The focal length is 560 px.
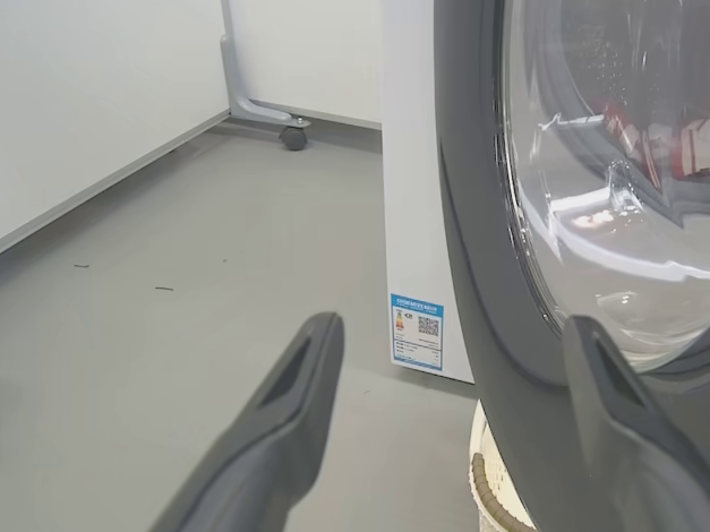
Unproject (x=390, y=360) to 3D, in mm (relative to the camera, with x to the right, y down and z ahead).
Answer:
(47, 127, 727)

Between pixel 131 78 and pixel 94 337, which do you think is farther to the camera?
pixel 131 78

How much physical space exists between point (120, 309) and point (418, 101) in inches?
22.68

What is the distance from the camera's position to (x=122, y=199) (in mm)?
1149

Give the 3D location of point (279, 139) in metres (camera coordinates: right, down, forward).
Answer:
(-0.173, -0.294, 1.364)

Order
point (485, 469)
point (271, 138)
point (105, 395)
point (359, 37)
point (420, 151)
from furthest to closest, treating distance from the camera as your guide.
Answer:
point (271, 138), point (359, 37), point (105, 395), point (420, 151), point (485, 469)

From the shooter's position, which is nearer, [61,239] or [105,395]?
[105,395]

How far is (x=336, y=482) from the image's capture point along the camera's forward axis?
22.75 inches

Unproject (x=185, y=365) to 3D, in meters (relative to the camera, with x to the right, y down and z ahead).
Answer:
(-0.212, 0.129, 0.749)

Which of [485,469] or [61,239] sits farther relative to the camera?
[61,239]

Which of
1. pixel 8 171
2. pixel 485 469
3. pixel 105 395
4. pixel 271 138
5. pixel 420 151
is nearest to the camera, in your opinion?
pixel 485 469

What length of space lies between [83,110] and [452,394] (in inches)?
29.58

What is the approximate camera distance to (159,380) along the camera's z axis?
2.383 ft

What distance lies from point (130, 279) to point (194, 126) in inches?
17.79

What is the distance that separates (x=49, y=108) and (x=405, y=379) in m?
0.682

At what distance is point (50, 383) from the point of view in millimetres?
735

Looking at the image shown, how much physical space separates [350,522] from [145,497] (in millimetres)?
208

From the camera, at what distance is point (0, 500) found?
1.953 feet

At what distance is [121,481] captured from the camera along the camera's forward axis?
605 millimetres

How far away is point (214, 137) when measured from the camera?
1.405m

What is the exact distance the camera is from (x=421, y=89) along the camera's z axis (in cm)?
46.8

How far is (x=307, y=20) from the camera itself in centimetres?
115.2

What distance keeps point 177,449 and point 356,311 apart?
0.295 metres
